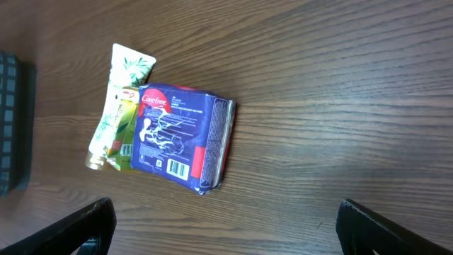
The lateral offset of the packet at 110,144 from the gripper fingertips is 170 millimetres left.
The approach-axis offset between the TCP and the packet at 110,144 is 223 millimetres.
